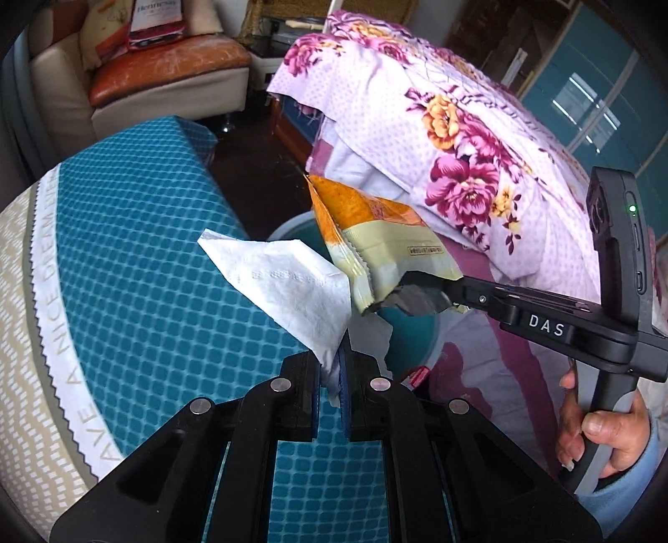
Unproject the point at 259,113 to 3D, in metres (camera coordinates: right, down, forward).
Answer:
(-0.368, -0.864, 1.174)

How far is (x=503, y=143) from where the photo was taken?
0.325m

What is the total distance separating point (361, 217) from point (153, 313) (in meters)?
0.164

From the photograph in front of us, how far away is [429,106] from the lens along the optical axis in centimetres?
33.1

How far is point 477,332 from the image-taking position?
41.0 cm

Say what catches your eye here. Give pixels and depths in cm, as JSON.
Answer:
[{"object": "white tissue", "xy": [288, 284], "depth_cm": 12.3}, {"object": "blue chequered mattress", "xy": [138, 234], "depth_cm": 18.5}]

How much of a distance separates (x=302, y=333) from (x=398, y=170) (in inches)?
14.82

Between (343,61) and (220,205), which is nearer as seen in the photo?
(220,205)

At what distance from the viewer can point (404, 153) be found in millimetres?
380

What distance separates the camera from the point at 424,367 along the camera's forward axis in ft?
0.835

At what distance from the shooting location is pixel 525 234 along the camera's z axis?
274mm

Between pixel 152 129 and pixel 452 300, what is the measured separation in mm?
400

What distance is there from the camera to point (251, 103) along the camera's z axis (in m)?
1.121

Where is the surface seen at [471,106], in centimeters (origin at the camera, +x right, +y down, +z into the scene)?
(27.8, -31.8, 35.8)

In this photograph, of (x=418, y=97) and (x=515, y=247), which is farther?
(x=418, y=97)

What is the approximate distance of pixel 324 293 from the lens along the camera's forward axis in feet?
0.394

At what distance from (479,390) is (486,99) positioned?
2.139 ft

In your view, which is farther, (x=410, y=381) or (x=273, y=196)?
(x=273, y=196)
